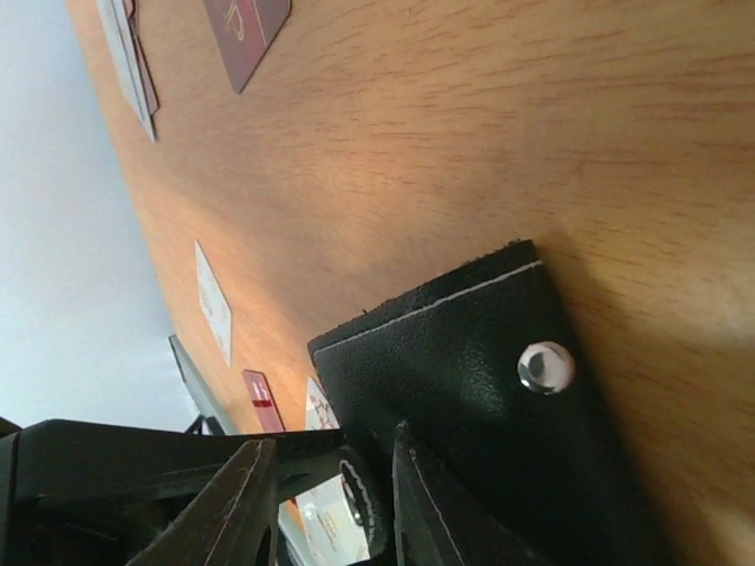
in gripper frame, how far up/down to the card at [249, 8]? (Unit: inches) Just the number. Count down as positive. -3.1
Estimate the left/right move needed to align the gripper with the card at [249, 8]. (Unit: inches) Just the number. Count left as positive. 0.9
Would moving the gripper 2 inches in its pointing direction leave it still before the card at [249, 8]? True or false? true
